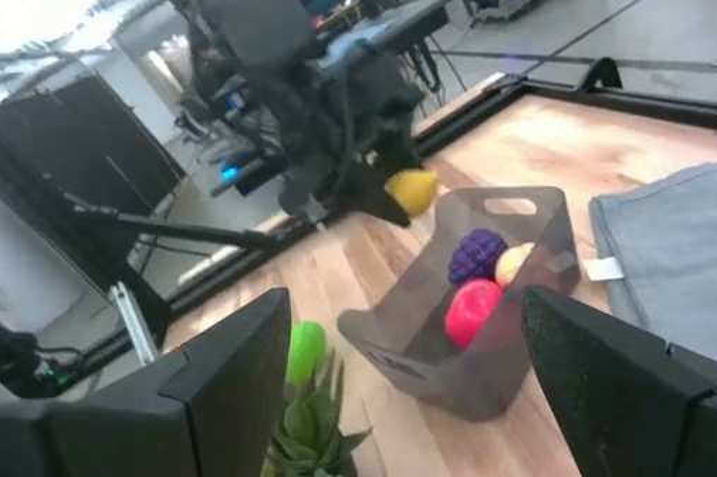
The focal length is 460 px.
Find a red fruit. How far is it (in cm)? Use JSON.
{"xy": [477, 297], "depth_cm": 37.5}
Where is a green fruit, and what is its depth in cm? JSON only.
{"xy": [307, 340], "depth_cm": 47.4}
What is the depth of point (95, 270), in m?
0.703
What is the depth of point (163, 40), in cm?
452.4
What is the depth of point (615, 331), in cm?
7.9
